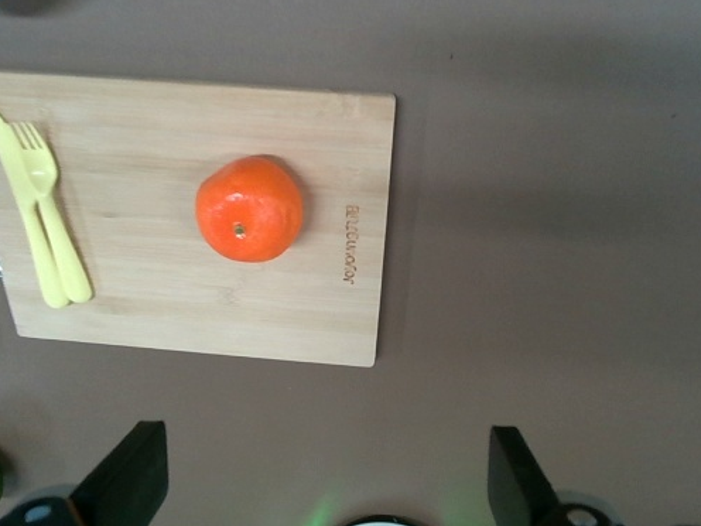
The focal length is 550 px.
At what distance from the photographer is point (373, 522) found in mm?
600

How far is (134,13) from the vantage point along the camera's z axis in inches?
15.10

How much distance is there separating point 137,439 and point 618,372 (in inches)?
18.41

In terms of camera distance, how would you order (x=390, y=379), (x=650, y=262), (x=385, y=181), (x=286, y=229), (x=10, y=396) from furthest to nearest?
1. (x=10, y=396)
2. (x=390, y=379)
3. (x=650, y=262)
4. (x=385, y=181)
5. (x=286, y=229)

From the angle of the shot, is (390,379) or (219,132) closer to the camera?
(219,132)

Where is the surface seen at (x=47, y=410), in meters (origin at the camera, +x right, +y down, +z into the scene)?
(-0.312, 0.152, 0.571)

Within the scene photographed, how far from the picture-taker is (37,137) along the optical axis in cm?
41.1

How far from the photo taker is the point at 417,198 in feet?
1.418

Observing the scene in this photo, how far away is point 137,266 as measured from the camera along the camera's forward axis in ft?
1.528

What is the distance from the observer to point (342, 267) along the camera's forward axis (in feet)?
1.482

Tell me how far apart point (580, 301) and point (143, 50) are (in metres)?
0.400

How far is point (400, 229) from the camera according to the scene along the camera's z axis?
0.446 meters

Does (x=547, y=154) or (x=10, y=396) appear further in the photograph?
(x=10, y=396)

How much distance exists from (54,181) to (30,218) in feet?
0.138

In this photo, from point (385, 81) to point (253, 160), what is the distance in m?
0.111

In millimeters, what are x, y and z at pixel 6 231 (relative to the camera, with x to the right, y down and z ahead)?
(-286, -27, 458)

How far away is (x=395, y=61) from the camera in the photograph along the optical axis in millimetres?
385
